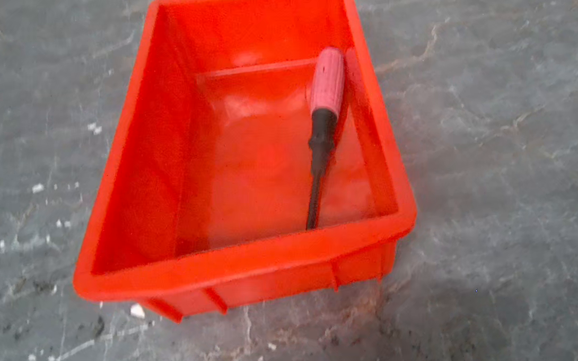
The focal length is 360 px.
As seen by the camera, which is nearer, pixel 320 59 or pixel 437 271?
pixel 437 271

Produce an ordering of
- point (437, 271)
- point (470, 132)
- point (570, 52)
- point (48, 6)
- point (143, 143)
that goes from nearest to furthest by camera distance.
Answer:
1. point (437, 271)
2. point (143, 143)
3. point (470, 132)
4. point (570, 52)
5. point (48, 6)

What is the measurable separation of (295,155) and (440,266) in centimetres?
11.4

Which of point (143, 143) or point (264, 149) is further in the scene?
point (264, 149)

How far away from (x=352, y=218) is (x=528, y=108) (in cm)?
15.4

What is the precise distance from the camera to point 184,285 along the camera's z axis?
0.467 feet

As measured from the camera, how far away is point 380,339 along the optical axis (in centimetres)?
16.9

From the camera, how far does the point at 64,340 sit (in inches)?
8.14

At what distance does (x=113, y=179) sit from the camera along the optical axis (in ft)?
0.583

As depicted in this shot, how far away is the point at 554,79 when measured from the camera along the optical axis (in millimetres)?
241

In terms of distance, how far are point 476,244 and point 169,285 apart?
0.154 meters

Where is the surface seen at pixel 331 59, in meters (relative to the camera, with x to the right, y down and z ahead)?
(0.032, -0.081, 0.258)

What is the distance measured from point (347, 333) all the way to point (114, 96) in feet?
0.847

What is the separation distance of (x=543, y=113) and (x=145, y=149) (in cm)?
25.8

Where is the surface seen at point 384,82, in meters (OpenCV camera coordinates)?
(0.076, -0.072, 0.272)

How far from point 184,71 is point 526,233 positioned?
254mm

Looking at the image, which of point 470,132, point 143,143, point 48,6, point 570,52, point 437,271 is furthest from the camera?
point 48,6

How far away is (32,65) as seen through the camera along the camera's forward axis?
1.203ft

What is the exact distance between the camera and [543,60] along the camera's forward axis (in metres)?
0.255

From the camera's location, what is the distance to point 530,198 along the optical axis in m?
0.192

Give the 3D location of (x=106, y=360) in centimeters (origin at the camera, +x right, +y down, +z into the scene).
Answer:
(-8.7, 8.4, 19.5)

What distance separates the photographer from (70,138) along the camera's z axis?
0.983 ft

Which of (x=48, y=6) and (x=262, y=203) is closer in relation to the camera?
(x=262, y=203)
